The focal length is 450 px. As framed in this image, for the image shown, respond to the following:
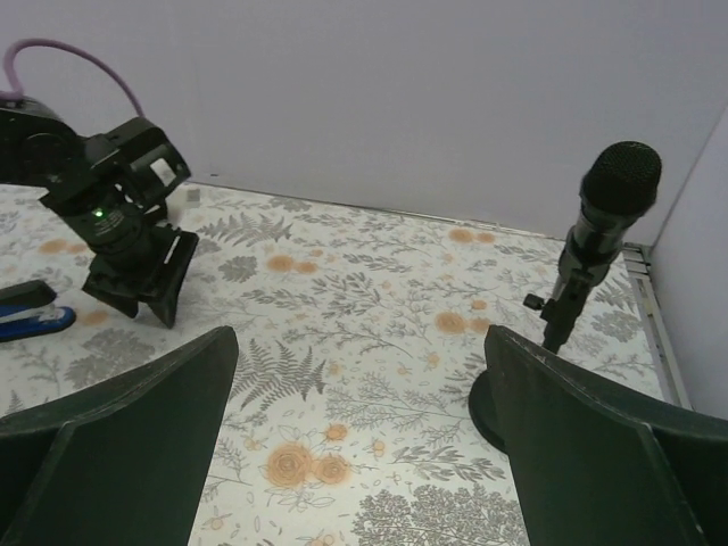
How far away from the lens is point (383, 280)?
636 mm

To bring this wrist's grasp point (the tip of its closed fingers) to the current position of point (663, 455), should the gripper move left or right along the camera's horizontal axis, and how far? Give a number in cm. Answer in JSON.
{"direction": "right", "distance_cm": 4.2}

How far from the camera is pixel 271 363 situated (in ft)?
1.699

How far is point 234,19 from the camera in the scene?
0.676 metres

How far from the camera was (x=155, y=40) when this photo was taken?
0.730 meters

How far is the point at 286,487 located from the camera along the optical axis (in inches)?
16.02

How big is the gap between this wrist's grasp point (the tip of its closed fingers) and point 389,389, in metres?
0.360

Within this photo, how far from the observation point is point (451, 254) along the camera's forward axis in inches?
27.04

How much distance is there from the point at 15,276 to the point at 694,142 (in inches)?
38.08

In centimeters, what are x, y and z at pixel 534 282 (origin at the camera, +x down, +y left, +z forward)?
(0.7, -24.2, 63.7)

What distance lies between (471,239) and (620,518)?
66.8 centimetres

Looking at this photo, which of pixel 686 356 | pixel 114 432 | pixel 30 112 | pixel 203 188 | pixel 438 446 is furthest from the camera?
pixel 203 188

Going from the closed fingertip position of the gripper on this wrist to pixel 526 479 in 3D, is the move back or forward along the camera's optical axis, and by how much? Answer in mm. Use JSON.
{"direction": "back", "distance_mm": 37}

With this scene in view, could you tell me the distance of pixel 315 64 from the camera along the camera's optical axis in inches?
27.02

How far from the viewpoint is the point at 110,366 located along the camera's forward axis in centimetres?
50.7

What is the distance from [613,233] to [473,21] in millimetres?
412

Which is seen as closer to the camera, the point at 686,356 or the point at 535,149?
the point at 686,356

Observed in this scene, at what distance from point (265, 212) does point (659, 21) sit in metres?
0.612

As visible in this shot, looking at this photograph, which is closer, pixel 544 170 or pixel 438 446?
pixel 438 446

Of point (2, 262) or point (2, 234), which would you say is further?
point (2, 234)

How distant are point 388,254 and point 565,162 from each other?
0.305 m

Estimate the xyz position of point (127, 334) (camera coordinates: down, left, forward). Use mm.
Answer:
(70, 291, 546)

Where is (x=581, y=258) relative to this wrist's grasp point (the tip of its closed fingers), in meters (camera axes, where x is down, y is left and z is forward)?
(-0.035, -0.177, 0.211)

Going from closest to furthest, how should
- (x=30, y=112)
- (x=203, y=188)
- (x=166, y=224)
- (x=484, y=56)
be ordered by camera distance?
(x=30, y=112)
(x=166, y=224)
(x=484, y=56)
(x=203, y=188)

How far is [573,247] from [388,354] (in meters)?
0.247

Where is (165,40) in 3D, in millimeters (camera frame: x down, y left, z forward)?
(-390, 326, 726)

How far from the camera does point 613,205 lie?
0.300 meters
